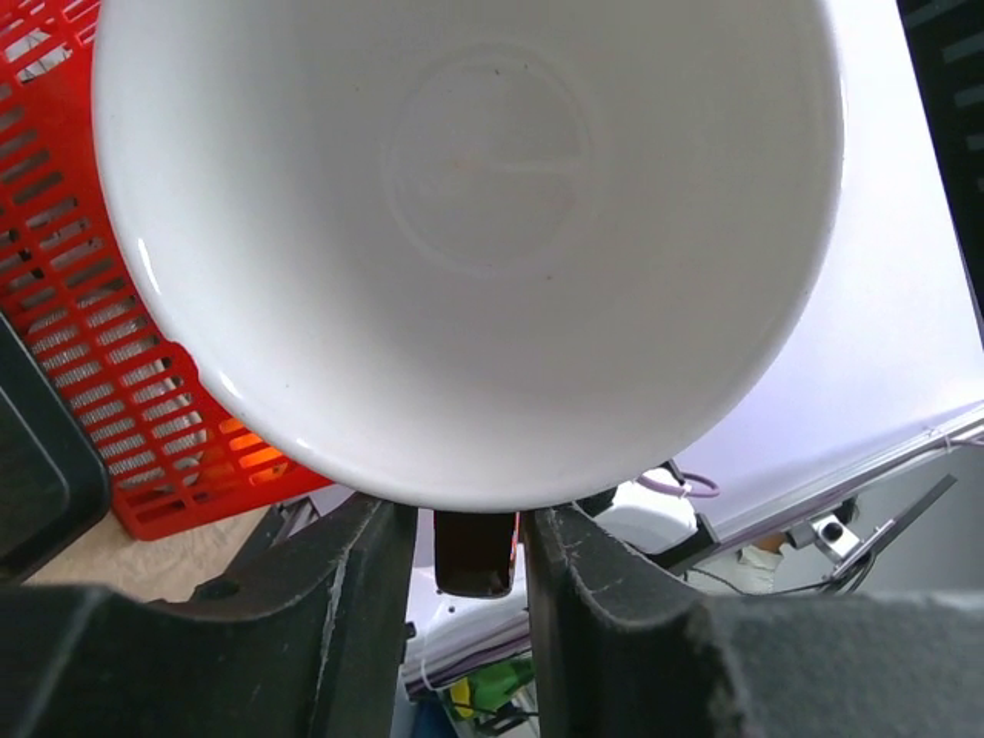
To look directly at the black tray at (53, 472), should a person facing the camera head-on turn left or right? Right.
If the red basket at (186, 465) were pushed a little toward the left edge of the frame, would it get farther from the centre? Yes.
